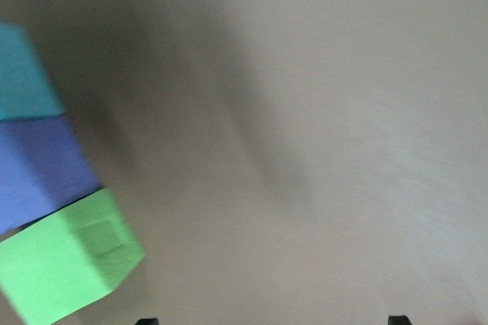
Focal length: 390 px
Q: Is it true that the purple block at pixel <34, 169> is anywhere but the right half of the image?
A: Yes.
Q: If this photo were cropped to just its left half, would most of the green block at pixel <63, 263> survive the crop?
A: Yes.
